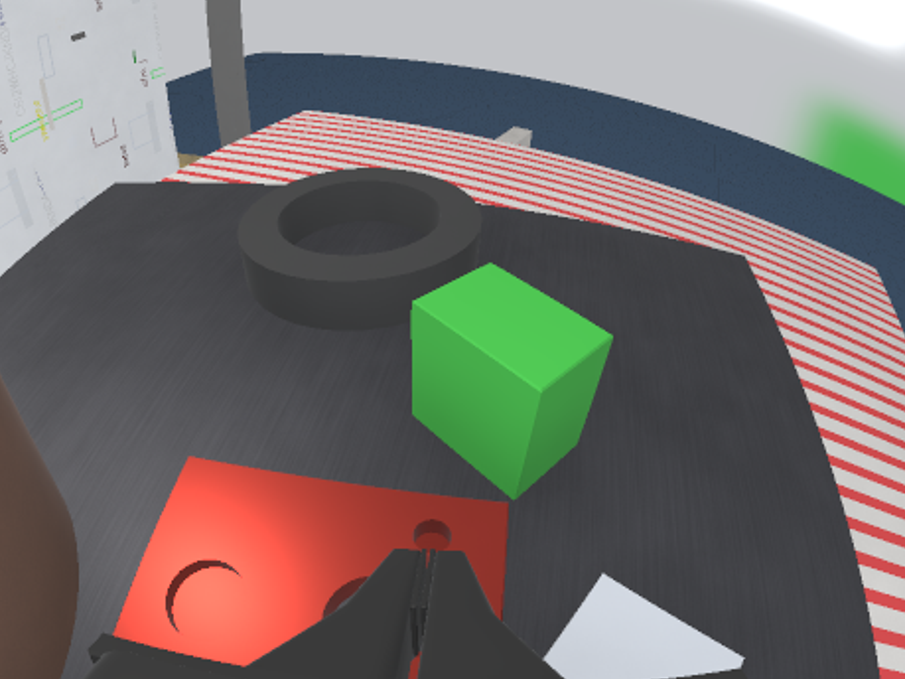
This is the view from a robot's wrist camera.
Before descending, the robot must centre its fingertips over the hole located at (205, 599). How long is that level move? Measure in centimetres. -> 6 centimetres
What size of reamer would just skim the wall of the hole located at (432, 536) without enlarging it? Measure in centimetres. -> 1 centimetre
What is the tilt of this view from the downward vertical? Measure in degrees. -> 50°
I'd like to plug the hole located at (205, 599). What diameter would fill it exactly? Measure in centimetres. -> 2 centimetres
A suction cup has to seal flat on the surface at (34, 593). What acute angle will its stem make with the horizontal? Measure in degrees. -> 7°
